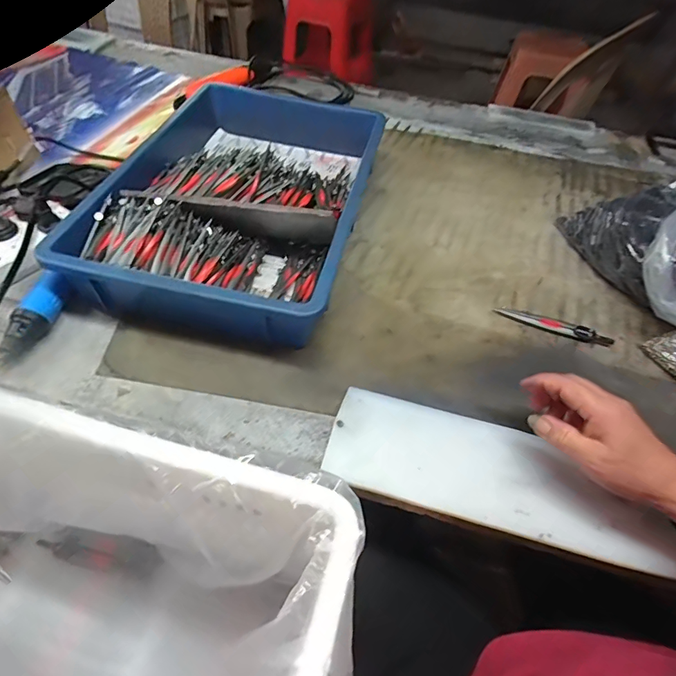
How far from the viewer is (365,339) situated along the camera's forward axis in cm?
47.5

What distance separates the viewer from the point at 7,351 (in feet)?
1.363

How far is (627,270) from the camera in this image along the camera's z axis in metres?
0.524

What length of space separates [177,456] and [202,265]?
0.828 feet

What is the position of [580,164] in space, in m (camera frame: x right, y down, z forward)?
(0.424, -0.304, 0.755)

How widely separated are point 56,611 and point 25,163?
57.7cm

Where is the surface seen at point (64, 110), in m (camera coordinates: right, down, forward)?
(-0.479, -0.398, 0.758)

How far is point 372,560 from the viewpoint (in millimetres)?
426

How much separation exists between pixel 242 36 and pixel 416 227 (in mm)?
2148

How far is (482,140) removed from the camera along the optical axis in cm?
78.7

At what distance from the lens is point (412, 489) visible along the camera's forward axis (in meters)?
0.369

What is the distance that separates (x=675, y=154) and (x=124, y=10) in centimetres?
233.1

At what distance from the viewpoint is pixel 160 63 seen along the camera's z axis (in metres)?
0.928

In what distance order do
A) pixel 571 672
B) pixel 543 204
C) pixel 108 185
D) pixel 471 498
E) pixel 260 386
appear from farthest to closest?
pixel 543 204
pixel 108 185
pixel 260 386
pixel 471 498
pixel 571 672

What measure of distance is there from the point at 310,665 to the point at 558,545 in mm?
231

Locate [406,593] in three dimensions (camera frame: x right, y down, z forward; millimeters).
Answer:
(66, 247, 418)

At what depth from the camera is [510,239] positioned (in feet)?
1.998

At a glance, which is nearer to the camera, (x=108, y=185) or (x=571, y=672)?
(x=571, y=672)

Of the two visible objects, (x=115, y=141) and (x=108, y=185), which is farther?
(x=115, y=141)

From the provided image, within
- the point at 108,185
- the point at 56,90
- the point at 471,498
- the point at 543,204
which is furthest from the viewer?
the point at 56,90

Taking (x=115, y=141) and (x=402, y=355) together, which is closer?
(x=402, y=355)

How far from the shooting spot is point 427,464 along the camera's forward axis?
14.92 inches

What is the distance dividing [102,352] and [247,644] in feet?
1.047
